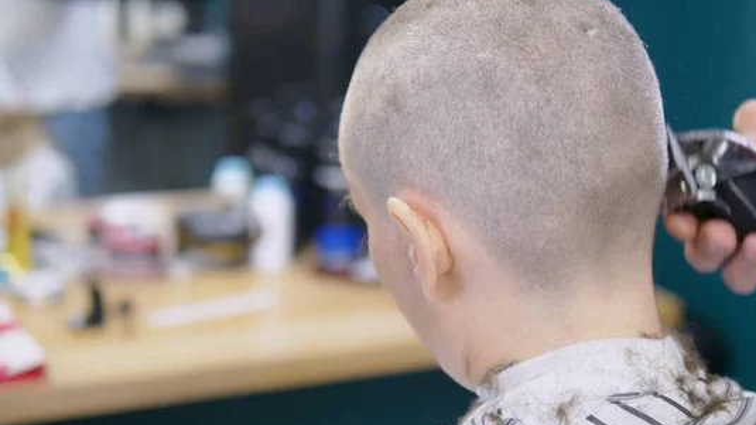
Does the width of the white bottle at (273, 225) exceed 0.04 m? Answer yes or no.
yes
i need the depth for the white bottle at (273, 225)
Roughly is fine. Tell me briefly.
Close to 2.5 m.
